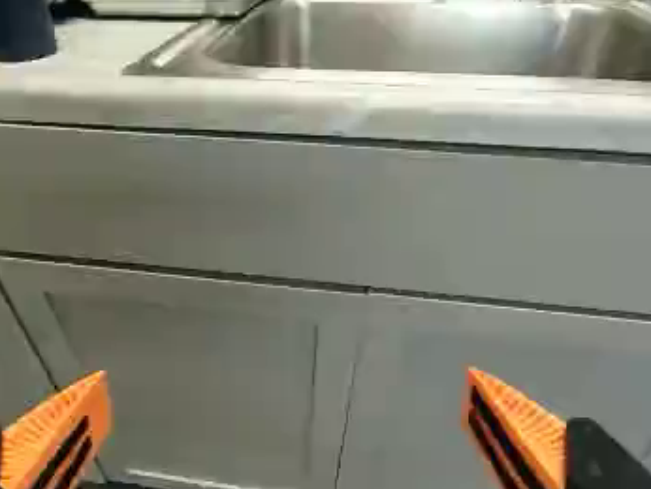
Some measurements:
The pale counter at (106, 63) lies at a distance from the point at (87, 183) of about 114 millimetres.
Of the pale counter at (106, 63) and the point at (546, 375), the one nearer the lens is the pale counter at (106, 63).
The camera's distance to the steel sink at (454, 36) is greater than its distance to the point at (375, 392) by 186 millimetres.
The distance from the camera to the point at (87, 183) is 420 millimetres.
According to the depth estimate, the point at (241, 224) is 433 millimetres from the camera.
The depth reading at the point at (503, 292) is 460 millimetres.
